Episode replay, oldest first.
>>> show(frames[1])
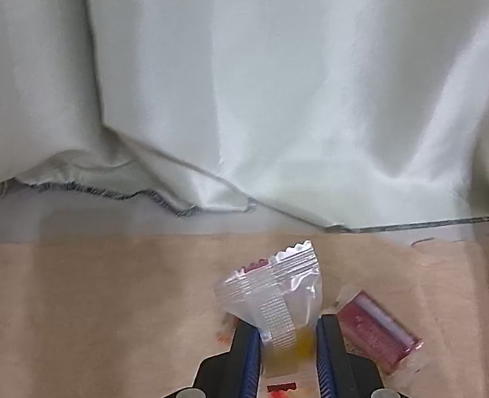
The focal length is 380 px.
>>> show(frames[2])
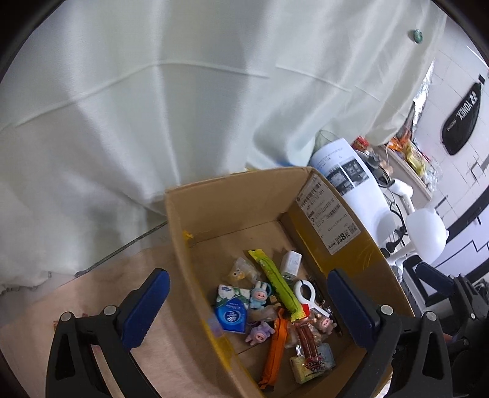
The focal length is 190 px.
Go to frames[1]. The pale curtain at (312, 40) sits 29.4 centimetres from the camera.
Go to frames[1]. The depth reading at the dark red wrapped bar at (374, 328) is 28.8 centimetres.
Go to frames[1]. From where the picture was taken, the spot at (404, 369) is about 27.8 centimetres away.
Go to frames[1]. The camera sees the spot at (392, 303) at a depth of 33.9 centimetres.
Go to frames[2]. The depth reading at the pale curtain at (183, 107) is 21.7 centimetres.
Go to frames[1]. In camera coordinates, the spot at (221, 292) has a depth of 10.9 centimetres.
